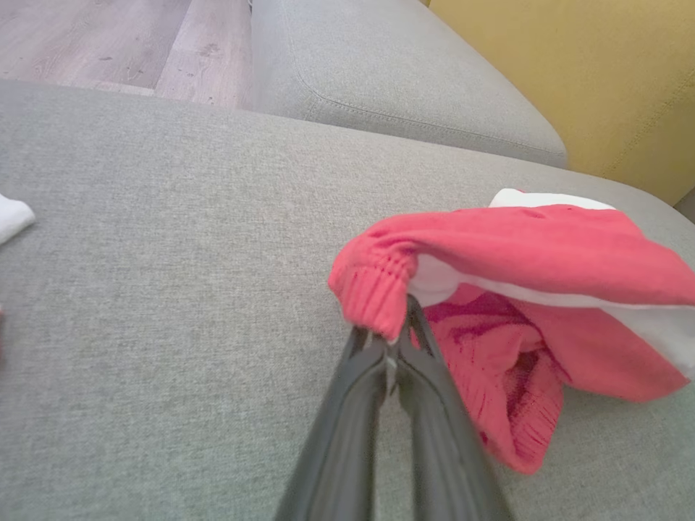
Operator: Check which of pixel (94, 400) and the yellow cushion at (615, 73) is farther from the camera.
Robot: the yellow cushion at (615, 73)
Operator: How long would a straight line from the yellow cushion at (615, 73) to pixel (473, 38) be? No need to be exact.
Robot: 55 cm
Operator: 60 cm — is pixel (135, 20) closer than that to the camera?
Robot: no
